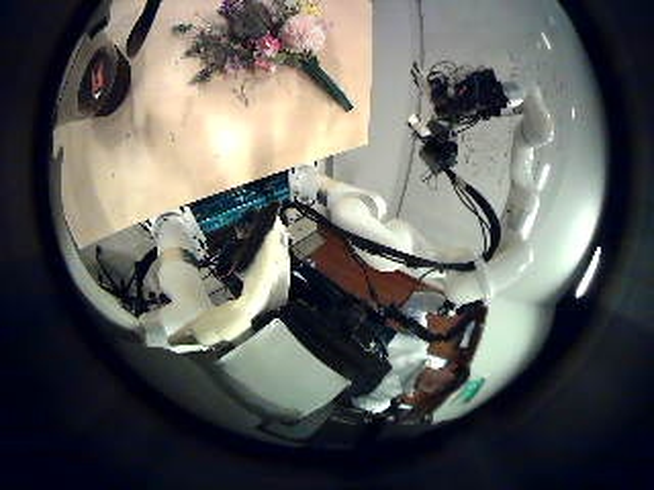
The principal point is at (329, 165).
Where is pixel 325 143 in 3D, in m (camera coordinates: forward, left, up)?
(0.562, 0.012, 0.080)

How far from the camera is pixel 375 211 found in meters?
0.38

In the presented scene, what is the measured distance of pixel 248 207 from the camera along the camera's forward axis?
444mm

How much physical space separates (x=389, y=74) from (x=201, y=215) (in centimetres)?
131.3

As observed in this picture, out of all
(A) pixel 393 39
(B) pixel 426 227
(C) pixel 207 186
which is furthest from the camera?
(B) pixel 426 227

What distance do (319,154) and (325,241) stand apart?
1497 millimetres

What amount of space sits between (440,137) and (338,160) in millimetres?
1300

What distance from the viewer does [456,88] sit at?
20.6 cm

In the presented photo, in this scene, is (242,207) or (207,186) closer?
(207,186)

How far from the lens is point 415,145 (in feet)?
3.34

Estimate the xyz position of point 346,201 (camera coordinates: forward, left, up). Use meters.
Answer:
(0.350, -0.040, -0.081)

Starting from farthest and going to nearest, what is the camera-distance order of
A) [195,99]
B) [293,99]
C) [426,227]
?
1. [426,227]
2. [293,99]
3. [195,99]

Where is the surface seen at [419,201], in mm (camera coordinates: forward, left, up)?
(1089, -711, -277)

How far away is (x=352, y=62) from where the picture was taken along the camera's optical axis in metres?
0.54

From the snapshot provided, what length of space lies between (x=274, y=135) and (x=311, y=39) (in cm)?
25.3

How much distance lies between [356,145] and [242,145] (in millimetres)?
515

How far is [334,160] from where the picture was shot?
1.59 metres

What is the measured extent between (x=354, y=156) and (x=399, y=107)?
1.918ft

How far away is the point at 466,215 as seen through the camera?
0.84 metres

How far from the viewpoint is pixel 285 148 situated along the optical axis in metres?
0.44

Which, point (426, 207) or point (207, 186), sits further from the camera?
point (426, 207)

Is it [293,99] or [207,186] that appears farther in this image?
[293,99]

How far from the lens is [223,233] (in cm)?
40.1
